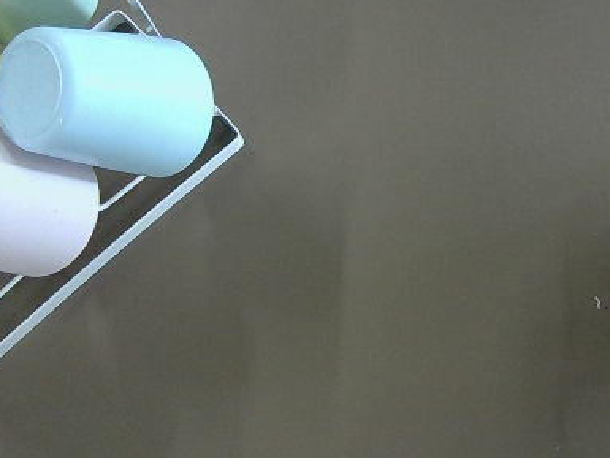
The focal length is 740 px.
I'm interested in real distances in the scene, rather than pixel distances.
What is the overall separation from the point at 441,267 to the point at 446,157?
0.238ft

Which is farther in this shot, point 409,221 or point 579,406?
point 409,221

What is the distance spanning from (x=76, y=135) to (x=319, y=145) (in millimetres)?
180

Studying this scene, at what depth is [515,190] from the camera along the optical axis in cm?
46.1

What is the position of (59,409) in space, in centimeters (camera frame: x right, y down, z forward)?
(-14.6, 10.8, 46.0)

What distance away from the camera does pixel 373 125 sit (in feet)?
1.587

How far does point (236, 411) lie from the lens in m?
0.447

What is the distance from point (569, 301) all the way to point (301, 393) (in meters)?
0.171

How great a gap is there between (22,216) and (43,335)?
139mm

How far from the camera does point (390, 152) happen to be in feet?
1.566

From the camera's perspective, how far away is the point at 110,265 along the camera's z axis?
480 millimetres

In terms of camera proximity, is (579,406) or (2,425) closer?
(579,406)

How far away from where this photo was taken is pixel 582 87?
47.4cm

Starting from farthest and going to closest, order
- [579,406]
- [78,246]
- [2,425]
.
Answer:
[2,425]
[579,406]
[78,246]

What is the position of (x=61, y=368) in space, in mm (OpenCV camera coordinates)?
(-147, 84, 466)

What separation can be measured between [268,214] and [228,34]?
0.441 ft

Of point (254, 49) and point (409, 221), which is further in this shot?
point (254, 49)

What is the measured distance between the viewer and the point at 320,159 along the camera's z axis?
0.482 metres

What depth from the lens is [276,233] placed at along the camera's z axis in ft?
1.549

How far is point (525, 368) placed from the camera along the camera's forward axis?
1.421 feet

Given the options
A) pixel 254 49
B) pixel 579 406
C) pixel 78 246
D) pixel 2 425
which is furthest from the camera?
pixel 254 49

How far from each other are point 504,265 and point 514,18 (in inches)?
6.85

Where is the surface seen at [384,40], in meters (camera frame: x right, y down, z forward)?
(0.054, -0.129, 0.499)
